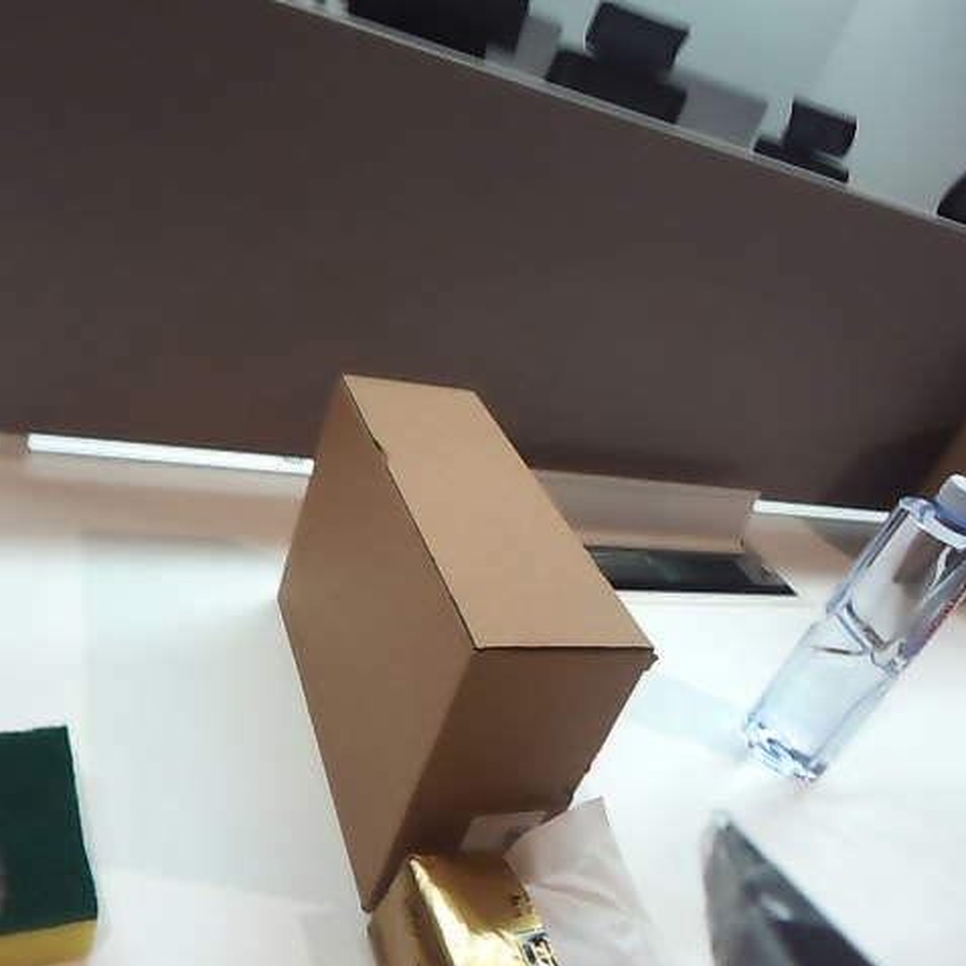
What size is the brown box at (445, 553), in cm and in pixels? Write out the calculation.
True size ≈ 24.8 cm
Edge pixels: (399, 384), (516, 811)
Apparent size = sqrt((516 - 399)^2 + (811 - 384)^2) = 443 px
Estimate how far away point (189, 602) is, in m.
0.590
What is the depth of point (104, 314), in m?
0.609
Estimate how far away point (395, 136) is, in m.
0.600
